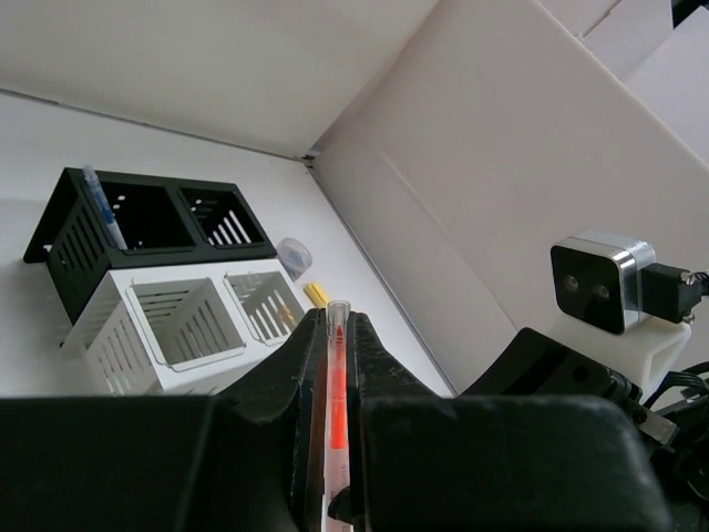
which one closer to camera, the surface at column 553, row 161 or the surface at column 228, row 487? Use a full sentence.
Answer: Of the surface at column 553, row 161 and the surface at column 228, row 487, the shallower in depth is the surface at column 228, row 487.
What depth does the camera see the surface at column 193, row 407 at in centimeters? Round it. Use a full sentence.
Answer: From the viewpoint of this photo, the surface at column 193, row 407 is 3 cm away.
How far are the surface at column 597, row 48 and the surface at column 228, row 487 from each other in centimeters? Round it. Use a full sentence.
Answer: Measured in 3D, the distance from the surface at column 597, row 48 to the surface at column 228, row 487 is 177 cm.
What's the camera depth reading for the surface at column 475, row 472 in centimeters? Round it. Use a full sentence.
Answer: The depth of the surface at column 475, row 472 is 3 cm.
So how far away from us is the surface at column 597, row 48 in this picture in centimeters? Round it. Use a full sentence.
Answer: In this image, the depth of the surface at column 597, row 48 is roughly 142 cm.
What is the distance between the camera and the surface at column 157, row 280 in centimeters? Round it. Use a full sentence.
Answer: The camera is separated from the surface at column 157, row 280 by 35 cm.
